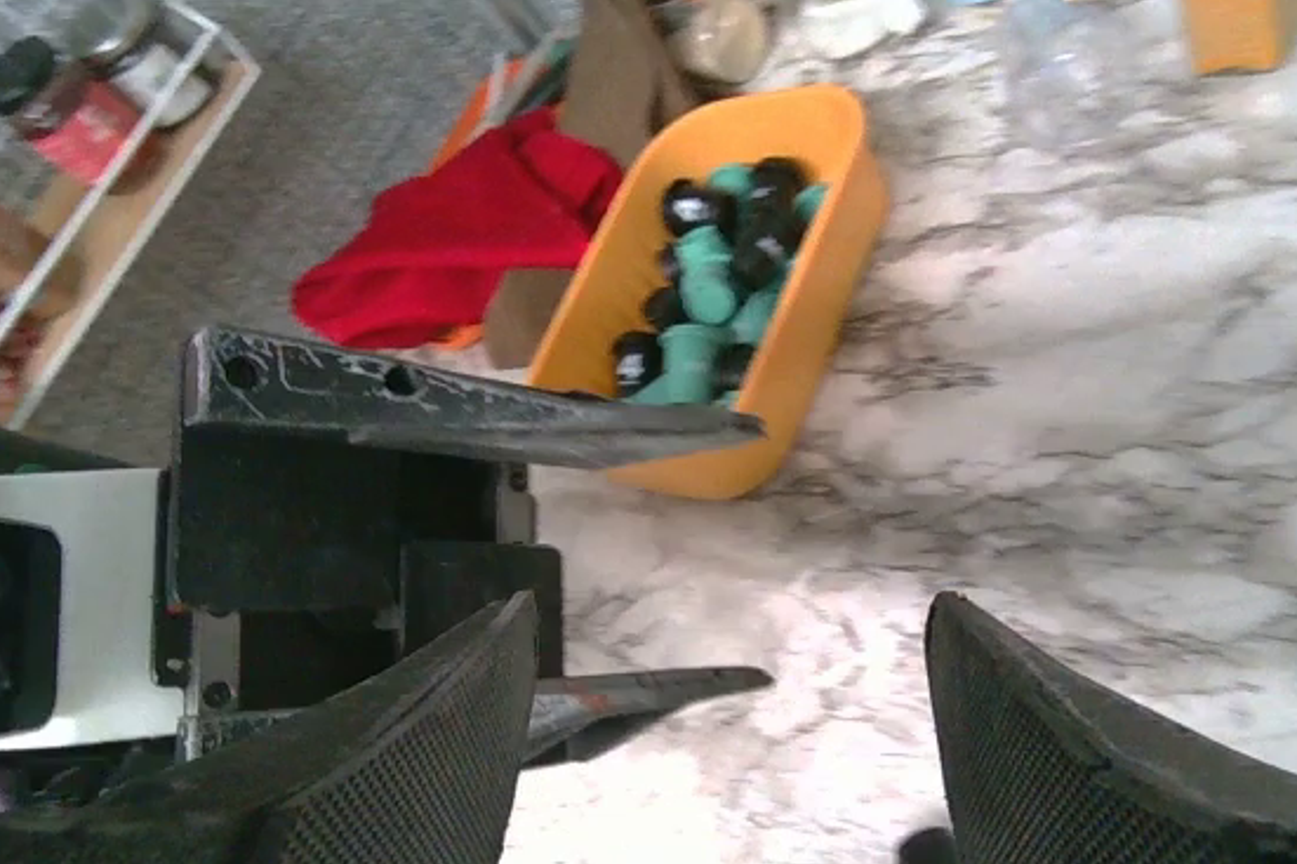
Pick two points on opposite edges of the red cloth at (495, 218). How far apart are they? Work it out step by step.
Physical size ≈ 24.0 cm
Endpoints: (311, 326), (606, 154)
Apparent size = √((606 - 311)² + (326 - 154)²) = 341 px
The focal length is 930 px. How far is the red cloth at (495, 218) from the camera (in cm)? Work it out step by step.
Distance = focal length × physical size / apparent size = 930 × 24.0 / 341 = 65.5 cm
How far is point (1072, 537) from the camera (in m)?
0.390
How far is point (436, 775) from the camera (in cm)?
10.3
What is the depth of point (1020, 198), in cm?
49.1
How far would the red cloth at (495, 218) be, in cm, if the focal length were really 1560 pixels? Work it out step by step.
Distance = focal length × physical size / apparent size = 1560 × 24.0 / 341 = 109.8 cm
